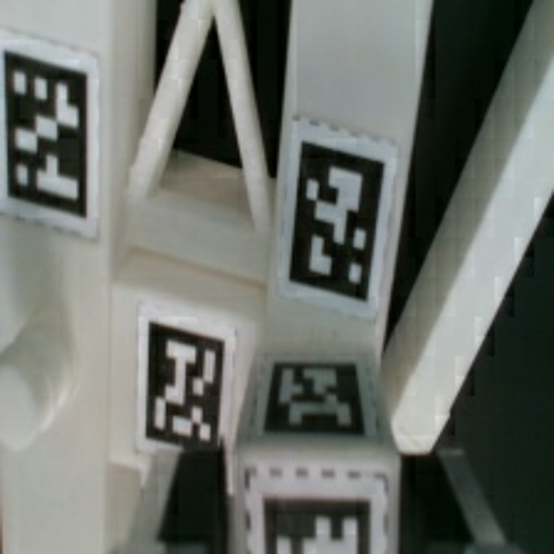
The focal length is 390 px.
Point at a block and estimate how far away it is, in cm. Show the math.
Position in the image: (320, 463)
Opposite edges: (238, 455), (396, 455)
Apparent size = 396 − 238 = 158 px
Physical size ≈ 2.7 cm
Distance = focal length × physical size ÷ apparent size = 390 × 2.7 ÷ 158 = 6.7 cm
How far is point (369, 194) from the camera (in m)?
0.10
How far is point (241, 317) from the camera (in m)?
0.10
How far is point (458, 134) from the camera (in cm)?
18.7
